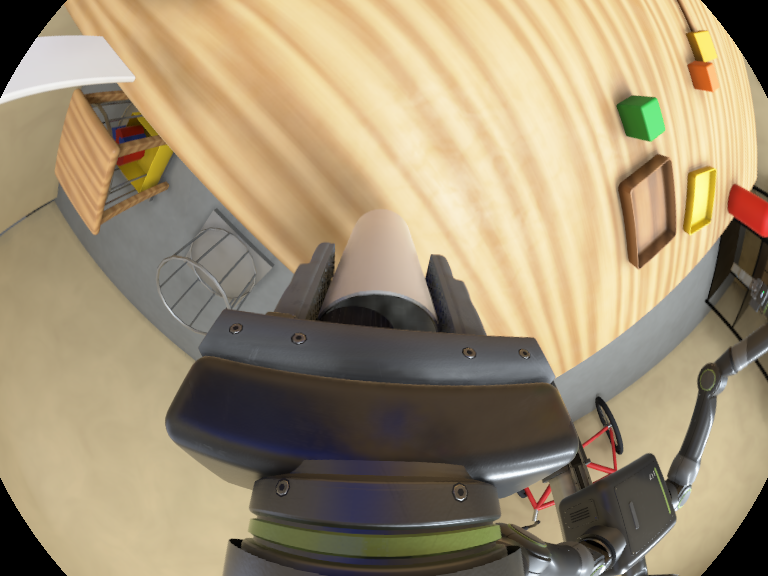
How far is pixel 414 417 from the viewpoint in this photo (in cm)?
5.3

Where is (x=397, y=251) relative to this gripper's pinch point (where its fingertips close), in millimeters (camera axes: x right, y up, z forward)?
(9, 3, -24)

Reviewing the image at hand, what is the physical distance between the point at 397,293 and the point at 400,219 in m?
0.12

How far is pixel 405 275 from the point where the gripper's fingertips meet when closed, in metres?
0.05

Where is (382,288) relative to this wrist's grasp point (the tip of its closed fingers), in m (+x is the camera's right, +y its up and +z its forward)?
(0.001, -0.017, -0.059)

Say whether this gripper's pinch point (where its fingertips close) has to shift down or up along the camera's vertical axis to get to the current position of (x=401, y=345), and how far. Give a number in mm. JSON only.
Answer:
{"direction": "down", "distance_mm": 33}

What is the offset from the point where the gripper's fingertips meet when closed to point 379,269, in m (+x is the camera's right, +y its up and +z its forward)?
(-0.001, -0.008, -0.046)

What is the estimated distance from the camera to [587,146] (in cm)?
22.0

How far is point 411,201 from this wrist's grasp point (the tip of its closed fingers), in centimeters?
14.1

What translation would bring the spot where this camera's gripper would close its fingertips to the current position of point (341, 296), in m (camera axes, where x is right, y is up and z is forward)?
(-0.016, -0.020, -0.058)

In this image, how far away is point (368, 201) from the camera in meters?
0.28

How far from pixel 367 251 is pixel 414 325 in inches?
2.07

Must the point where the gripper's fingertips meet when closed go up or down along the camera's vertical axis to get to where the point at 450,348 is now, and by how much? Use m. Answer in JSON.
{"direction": "down", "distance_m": 0.035}

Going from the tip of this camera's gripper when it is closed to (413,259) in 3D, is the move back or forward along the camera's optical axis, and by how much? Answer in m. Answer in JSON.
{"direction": "back", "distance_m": 0.018}

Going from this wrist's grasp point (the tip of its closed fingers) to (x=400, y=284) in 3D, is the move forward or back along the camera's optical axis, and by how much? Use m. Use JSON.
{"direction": "back", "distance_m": 0.053}

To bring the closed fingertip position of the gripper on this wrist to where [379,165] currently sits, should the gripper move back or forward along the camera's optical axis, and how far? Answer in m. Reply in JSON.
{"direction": "forward", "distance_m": 0.090}

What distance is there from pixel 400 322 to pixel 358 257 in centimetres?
5.5

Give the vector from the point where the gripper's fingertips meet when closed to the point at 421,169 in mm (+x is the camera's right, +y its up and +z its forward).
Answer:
(42, 110, 92)

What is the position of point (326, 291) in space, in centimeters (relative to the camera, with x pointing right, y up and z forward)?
(-3.1, -0.2, 13.8)

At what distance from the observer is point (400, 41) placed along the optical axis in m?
0.17
